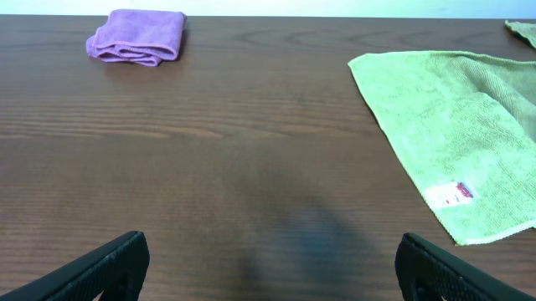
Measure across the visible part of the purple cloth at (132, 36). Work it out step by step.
True span ≈ 12.7 cm
Edge pixels: (94, 34), (180, 40)
Apparent span = √((180 - 94)² + (40 - 34)²) = 86 px
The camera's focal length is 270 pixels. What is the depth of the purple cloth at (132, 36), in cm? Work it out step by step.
Distance from the camera = focal length · true span / apparent span = 270 · 12.7 / 86 = 39.9 cm
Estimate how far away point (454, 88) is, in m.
0.39
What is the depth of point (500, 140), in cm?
31.5
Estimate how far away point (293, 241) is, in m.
0.23
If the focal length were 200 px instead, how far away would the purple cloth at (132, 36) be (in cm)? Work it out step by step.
Distance from the camera = focal length · true span / apparent span = 200 · 12.7 / 86 = 29.5 cm
